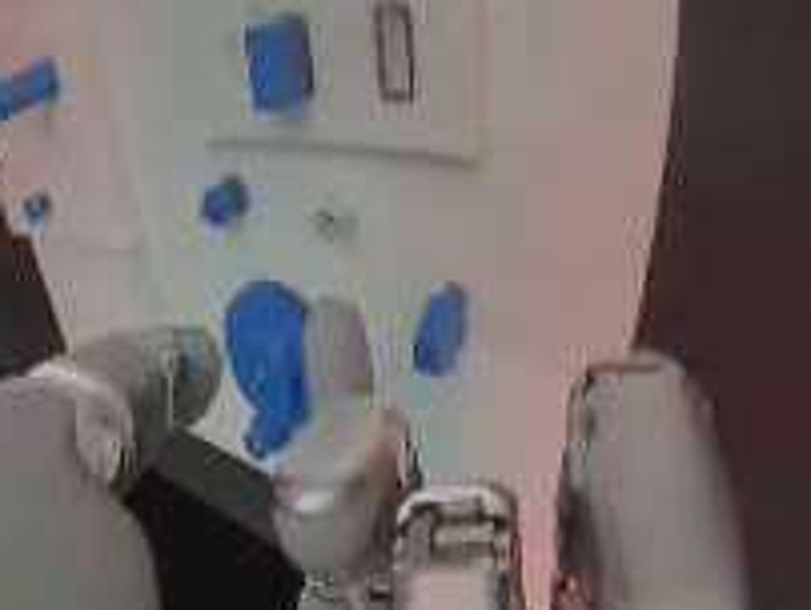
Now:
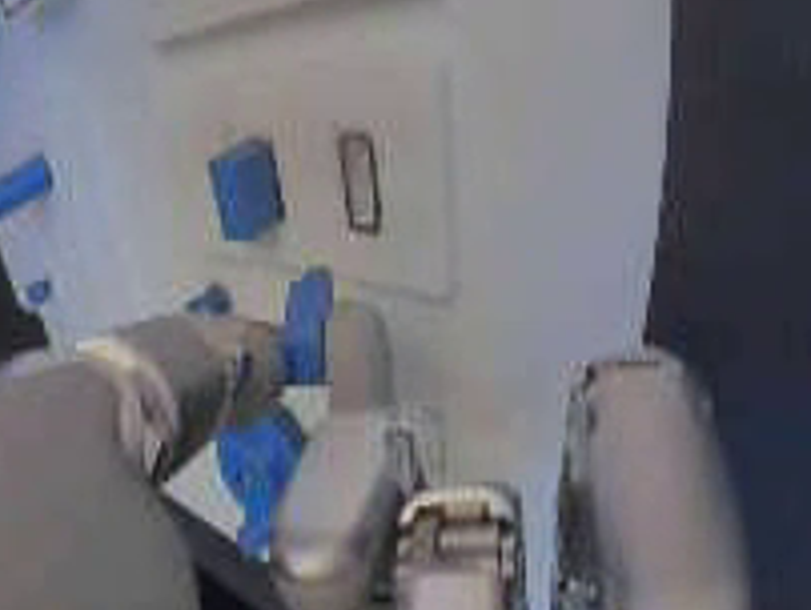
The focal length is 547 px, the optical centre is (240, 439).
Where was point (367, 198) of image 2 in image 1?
[400, 67]
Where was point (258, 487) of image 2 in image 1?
[273, 380]
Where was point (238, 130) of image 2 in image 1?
[270, 7]
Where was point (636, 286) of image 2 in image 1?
[654, 146]
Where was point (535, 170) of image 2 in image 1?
[562, 38]
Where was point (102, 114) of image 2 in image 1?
[119, 8]
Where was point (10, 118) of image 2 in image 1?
[15, 23]
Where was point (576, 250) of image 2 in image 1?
[599, 112]
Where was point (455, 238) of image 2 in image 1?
[485, 104]
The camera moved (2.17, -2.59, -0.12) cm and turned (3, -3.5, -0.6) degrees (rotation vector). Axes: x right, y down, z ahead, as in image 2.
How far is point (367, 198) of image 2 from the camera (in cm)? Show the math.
In image 1: (400, 67)
Lens distortion: too large to triangulate
Estimated depth ~ 14.6 cm
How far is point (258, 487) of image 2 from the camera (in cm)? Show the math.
In image 1: (273, 380)
Lens distortion: too large to triangulate
Estimated depth ~ 23.3 cm
